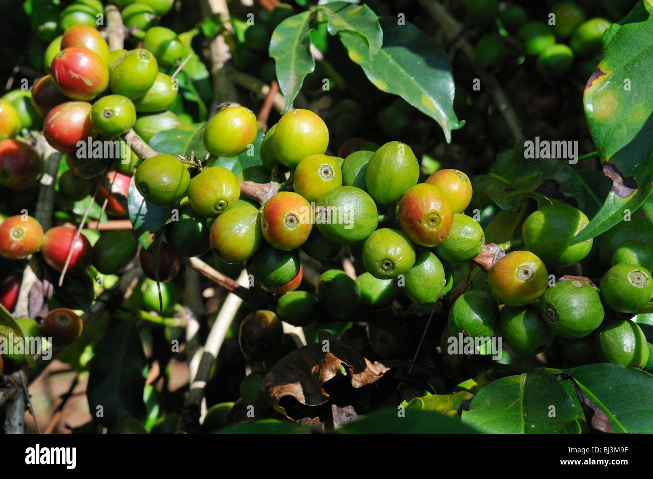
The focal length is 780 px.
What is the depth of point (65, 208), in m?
0.266
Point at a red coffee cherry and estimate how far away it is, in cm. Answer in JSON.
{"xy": [80, 73], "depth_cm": 21.3}
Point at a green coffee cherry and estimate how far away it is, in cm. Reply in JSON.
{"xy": [572, 309], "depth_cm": 16.9}
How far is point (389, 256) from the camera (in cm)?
16.7
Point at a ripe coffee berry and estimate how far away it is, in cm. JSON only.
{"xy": [426, 215], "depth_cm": 16.4}
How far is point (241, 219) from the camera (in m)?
0.171
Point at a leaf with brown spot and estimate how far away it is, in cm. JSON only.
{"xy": [315, 375], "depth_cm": 18.8}
